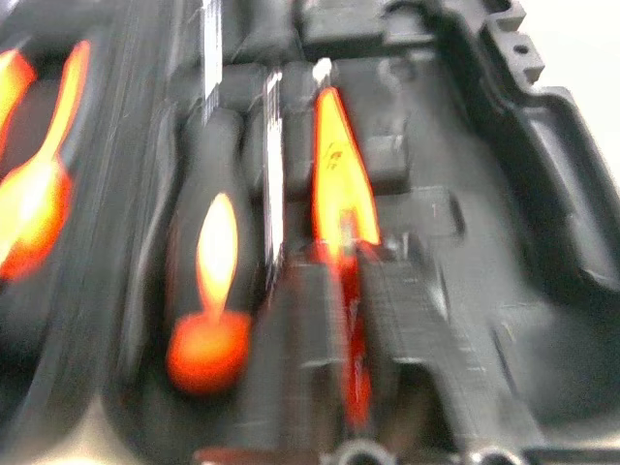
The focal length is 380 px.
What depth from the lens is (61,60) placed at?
0.455 ft

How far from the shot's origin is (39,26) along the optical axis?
0.435 ft

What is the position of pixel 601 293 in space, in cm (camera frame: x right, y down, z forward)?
(9.2, 1.9, 11.9)

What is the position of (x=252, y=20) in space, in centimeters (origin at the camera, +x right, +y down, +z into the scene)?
(-2.3, -8.4, 14.9)

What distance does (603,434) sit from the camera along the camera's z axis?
0.099m

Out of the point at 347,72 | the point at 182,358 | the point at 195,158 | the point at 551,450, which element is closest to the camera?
the point at 551,450

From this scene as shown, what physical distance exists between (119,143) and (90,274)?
0.044 metres

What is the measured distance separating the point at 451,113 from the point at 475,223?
50 mm

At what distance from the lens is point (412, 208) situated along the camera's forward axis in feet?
0.401

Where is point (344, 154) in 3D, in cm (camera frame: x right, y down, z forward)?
(1.0, -2.3, 10.9)

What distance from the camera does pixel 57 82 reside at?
0.463ft

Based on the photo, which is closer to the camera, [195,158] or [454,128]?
[195,158]

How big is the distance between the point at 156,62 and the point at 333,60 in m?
0.065

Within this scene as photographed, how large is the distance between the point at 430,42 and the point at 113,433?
177 mm

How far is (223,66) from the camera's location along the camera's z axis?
0.123 meters

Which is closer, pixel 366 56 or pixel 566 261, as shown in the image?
pixel 566 261

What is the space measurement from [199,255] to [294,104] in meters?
0.059

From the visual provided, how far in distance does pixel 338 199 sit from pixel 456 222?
4.5 cm

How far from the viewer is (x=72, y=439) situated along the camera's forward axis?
3.68 inches

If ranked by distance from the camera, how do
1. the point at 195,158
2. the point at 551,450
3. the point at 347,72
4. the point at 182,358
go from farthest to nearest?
the point at 347,72
the point at 195,158
the point at 182,358
the point at 551,450

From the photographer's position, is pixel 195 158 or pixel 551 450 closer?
pixel 551 450

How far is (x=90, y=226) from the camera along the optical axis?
11.3 centimetres

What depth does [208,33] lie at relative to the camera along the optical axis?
14.5cm
